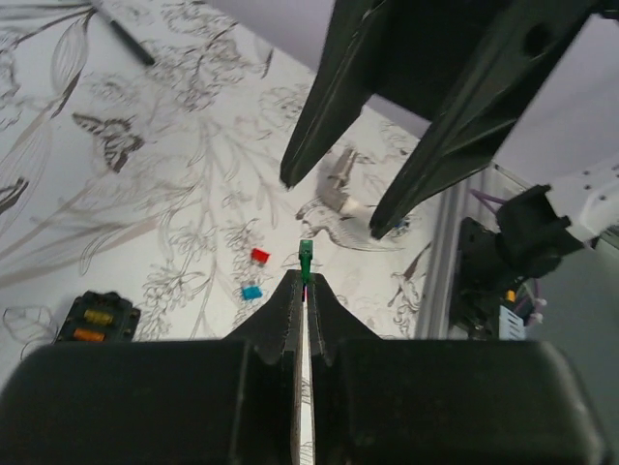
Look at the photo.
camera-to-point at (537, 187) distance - 16.7 inches
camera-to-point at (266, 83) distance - 23.2 inches
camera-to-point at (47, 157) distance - 14.8 inches
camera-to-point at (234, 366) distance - 1.4 inches
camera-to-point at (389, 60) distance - 7.0 inches
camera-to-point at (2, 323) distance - 11.3 inches
